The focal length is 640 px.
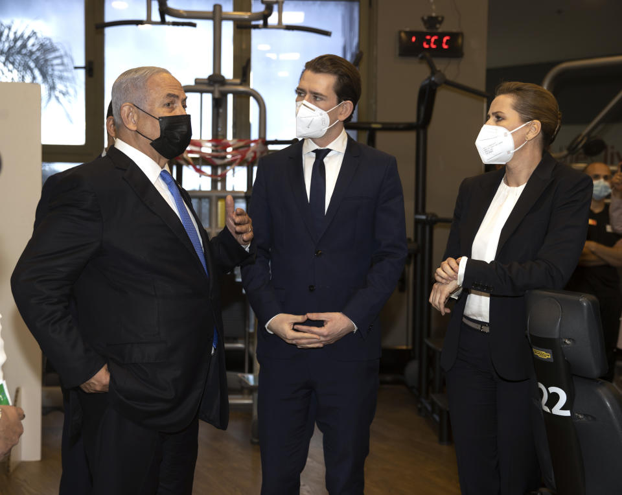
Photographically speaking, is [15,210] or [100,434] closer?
[100,434]

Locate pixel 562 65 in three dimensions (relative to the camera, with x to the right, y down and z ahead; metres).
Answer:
(1.28, -0.93, 3.26)

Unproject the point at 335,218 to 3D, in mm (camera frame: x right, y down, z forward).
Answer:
(77, -90, 1960)

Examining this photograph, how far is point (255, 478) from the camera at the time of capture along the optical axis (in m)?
3.00

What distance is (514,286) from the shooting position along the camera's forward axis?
1.78m

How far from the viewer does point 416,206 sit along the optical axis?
4.03 m

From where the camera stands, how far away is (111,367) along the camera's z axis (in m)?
1.56

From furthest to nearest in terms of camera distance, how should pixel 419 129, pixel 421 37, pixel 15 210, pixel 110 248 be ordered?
pixel 421 37
pixel 419 129
pixel 15 210
pixel 110 248

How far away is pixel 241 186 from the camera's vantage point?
4.86 meters

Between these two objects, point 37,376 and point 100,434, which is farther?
point 37,376

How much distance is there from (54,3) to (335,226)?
152 inches

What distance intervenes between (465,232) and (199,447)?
2.07 meters

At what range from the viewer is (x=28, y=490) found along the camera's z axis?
2.83 meters

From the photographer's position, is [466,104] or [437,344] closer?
[437,344]

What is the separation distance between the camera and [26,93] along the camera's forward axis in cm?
310

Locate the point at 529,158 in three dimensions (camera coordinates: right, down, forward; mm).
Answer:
(673, -275, 1973)

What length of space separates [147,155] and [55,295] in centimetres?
48

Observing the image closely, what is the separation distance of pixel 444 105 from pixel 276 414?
359 centimetres

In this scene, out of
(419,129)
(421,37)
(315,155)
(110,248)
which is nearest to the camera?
(110,248)

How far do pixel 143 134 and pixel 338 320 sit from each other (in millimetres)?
766

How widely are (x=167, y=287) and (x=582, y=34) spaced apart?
26.6ft

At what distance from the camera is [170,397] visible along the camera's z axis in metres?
1.63

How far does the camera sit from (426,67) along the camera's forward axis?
492 centimetres
